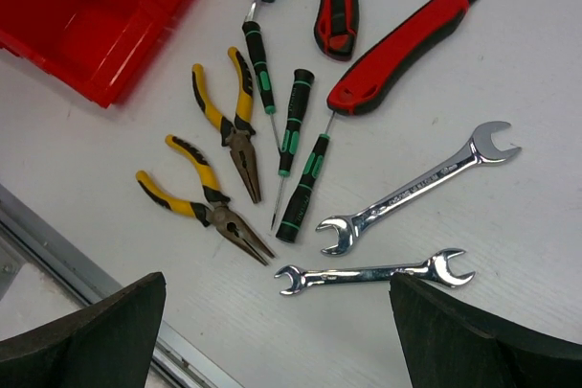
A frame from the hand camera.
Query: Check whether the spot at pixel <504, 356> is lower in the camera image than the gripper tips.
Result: yes
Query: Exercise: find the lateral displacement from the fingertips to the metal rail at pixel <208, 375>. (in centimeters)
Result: left by 5.8
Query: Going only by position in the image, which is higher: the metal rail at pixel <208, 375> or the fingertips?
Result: the fingertips
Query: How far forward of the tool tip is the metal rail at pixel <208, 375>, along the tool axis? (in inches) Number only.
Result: 1.4
